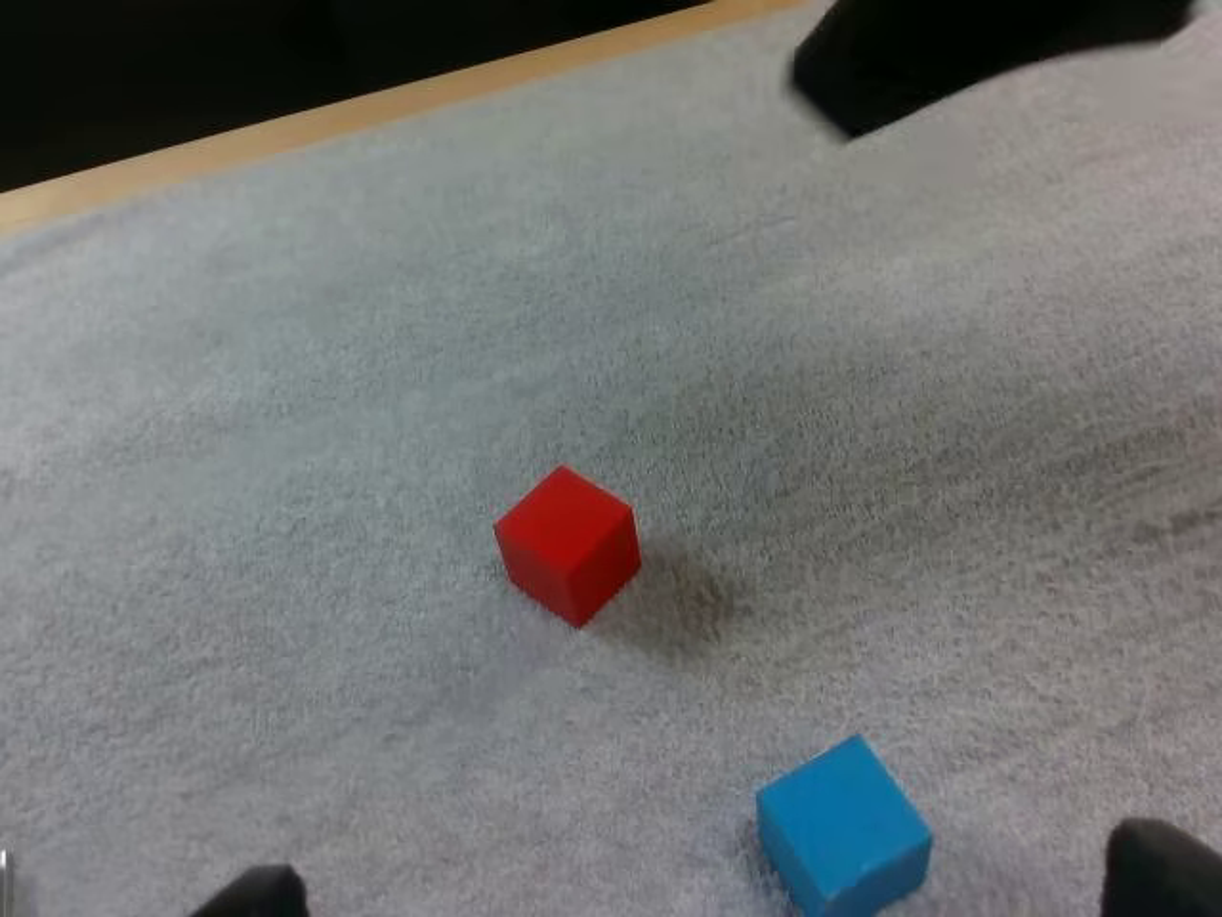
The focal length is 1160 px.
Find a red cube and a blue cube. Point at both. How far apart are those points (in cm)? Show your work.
Red cube: pixel (568, 545), depth ≈ 39.9 cm
Blue cube: pixel (841, 833), depth ≈ 33.2 cm
Difference in the image plane ≈ 11.3 cm
Depth difference = 39.9 − 33.2 = 6.7 cm
Straight-line distance = √(difference in the image plane² + depth difference²) = √(11.3² + 6.7²) = 13.1 cm
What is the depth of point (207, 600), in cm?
44.1
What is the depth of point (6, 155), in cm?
66.9
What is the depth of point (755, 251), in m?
0.519
